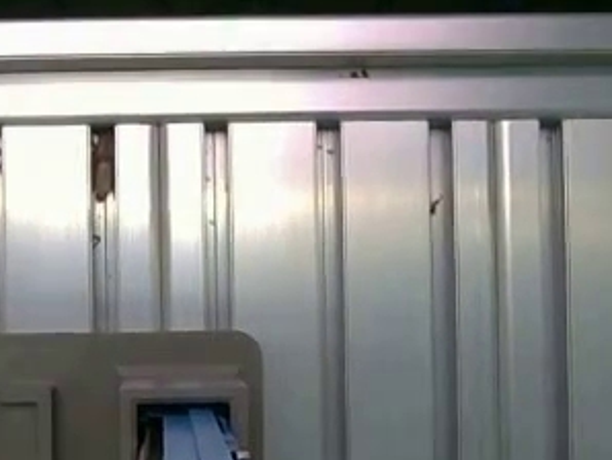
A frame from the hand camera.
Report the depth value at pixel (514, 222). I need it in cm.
Close to 30.8 cm.
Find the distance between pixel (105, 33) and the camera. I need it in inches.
It's roughly 11.2 in from the lens.
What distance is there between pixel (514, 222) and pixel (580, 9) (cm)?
101.0 cm
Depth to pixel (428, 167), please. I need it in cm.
About 30.4 cm from the camera.
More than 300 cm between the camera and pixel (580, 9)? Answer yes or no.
no
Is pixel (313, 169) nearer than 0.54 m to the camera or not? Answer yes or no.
yes
